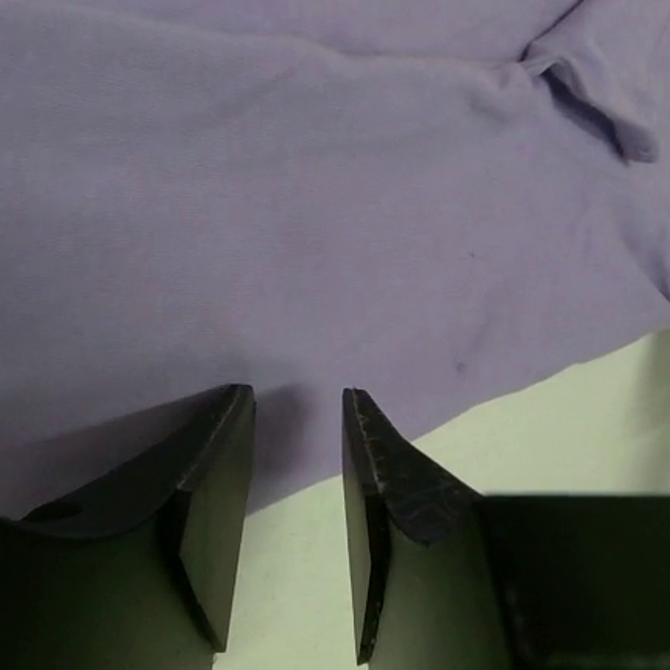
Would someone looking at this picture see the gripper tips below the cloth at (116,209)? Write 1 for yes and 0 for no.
1

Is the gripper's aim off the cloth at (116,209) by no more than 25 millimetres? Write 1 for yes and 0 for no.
0

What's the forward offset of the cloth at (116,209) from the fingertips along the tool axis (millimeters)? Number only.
14

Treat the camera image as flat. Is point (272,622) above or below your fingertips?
below

